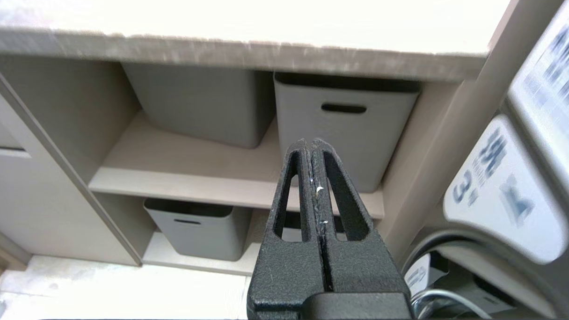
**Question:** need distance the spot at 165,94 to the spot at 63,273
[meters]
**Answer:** 0.792 meters

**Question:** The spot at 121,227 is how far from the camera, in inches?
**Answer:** 35.9 inches

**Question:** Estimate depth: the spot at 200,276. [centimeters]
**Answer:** 105.4 centimeters

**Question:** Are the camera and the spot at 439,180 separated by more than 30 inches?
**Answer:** No

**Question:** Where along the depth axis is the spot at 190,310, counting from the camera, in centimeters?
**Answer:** 97.8 centimeters

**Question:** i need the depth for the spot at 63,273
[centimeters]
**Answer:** 105.5 centimeters

